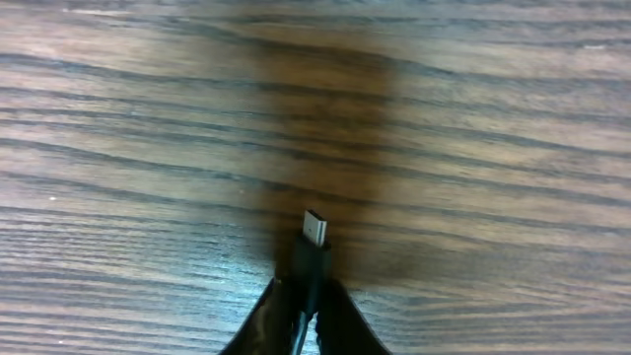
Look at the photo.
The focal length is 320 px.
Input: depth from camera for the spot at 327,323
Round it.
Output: 0.07 metres
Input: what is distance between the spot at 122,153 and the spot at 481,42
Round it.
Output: 0.09 metres
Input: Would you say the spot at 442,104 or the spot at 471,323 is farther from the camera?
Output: The spot at 471,323
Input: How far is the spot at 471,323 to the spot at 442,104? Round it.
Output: 0.07 metres
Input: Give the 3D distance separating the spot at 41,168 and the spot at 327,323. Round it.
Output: 0.09 metres
